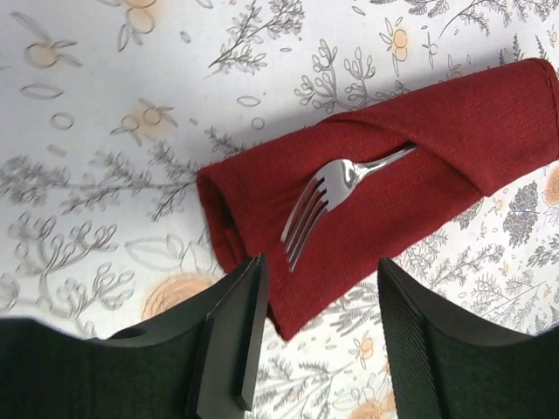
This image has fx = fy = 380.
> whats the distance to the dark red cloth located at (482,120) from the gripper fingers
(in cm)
15.0cm
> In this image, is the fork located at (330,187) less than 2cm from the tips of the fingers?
nope
